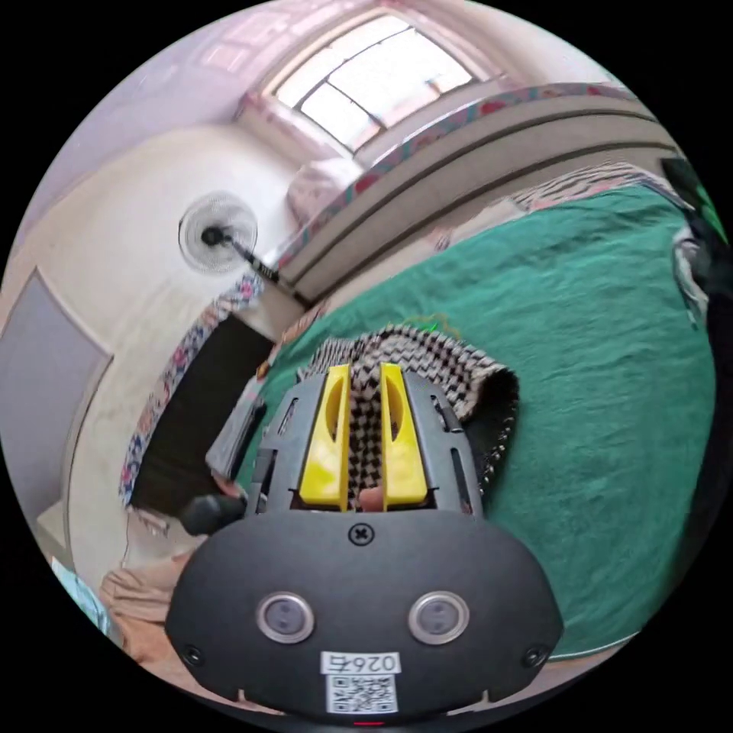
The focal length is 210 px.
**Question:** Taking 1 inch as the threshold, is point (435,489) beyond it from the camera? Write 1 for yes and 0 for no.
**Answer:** 1

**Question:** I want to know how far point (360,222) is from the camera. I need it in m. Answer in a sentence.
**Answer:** From where the picture was taken, point (360,222) is about 1.145 meters away.

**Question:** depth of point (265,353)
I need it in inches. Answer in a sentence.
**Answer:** Point (265,353) lies at roughly 56.3 inches from the camera.

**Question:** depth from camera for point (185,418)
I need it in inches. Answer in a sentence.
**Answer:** Point (185,418) lies at roughly 38.6 inches from the camera.

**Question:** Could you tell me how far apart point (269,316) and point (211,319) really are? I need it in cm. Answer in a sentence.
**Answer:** From point (269,316) to point (211,319) it is 46.8 centimeters.

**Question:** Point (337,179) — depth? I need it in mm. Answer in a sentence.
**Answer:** Point (337,179) appears at a camera distance of 1589 millimeters.

